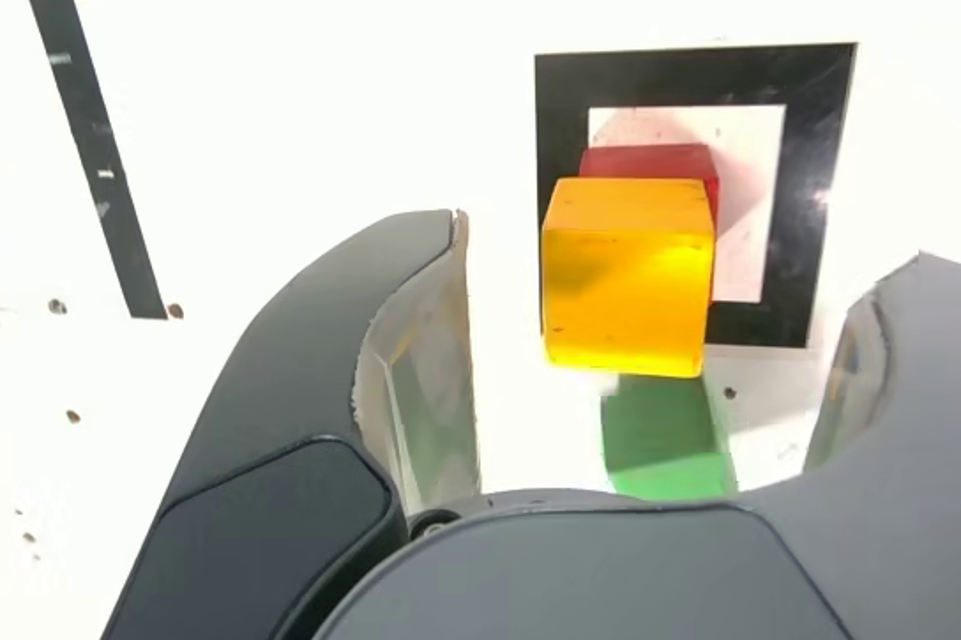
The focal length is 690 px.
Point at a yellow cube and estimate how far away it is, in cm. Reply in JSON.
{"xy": [626, 243], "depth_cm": 16.5}
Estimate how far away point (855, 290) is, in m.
0.24
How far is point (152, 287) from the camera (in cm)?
30.8
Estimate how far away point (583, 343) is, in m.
0.18
